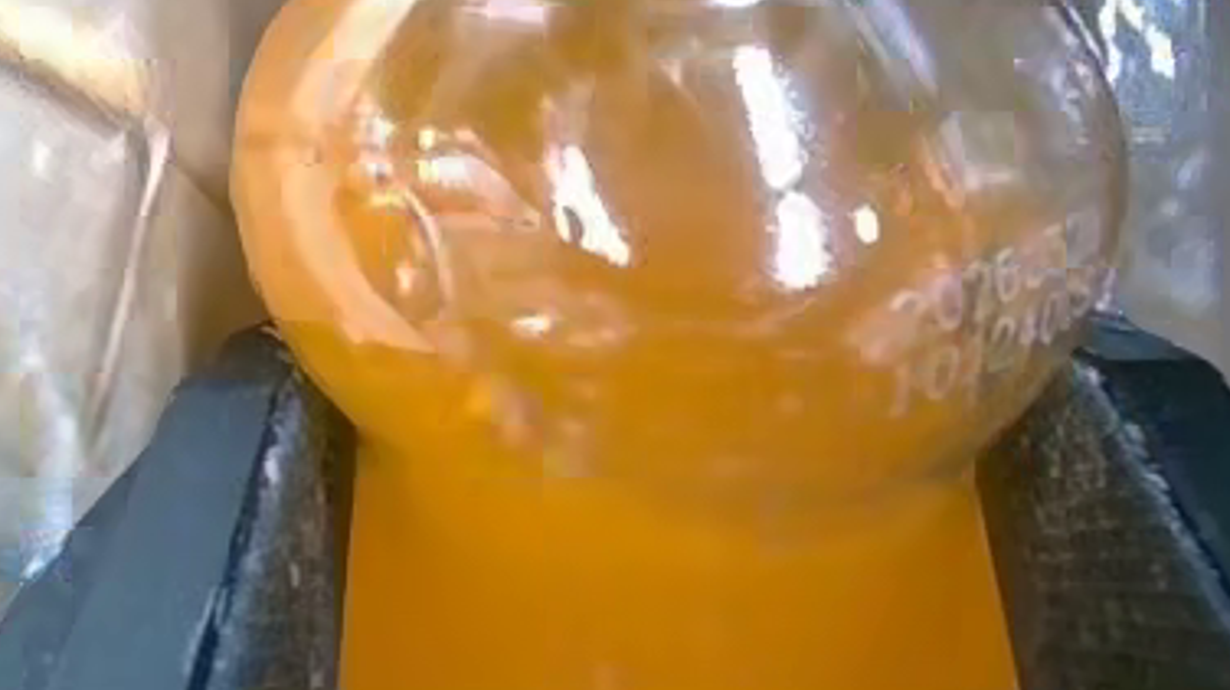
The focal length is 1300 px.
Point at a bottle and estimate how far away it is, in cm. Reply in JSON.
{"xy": [678, 174], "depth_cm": 7.3}
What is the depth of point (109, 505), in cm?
7.3
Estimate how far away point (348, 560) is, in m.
0.087
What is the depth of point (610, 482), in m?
0.076
